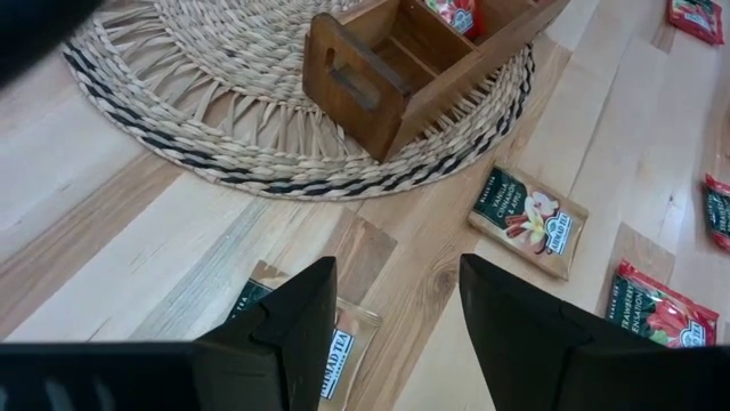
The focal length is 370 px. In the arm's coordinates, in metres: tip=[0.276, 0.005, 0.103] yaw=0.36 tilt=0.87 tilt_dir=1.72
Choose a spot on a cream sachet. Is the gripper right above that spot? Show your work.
Cream sachet: pixel (341, 341)
Where the gripper would land: (339, 333)
Offset right in the image ~ 0.000 m
Offset up in the image ~ -0.004 m
Image right, in the arm's axes = (cos(yaw), sin(yaw)) = (cos(0.36), sin(0.36)) = (0.936, 0.352)
Image up, in the arm's axes = (-sin(yaw), cos(yaw)) = (-0.352, 0.936)
Move = offset right * image right + offset up * image up = 0.000 * (0.936, 0.352) + (-0.004) * (-0.352, 0.936) = (0.001, -0.004) m
Target = tip + move = (0.276, 0.005) + (0.001, -0.004) = (0.277, 0.001) m
Length of the move = sqrt(0.001**2 + (-0.004)**2) = 0.004 m
Lined up (within 0.02 m)? 0.004 < 0.02, so yes
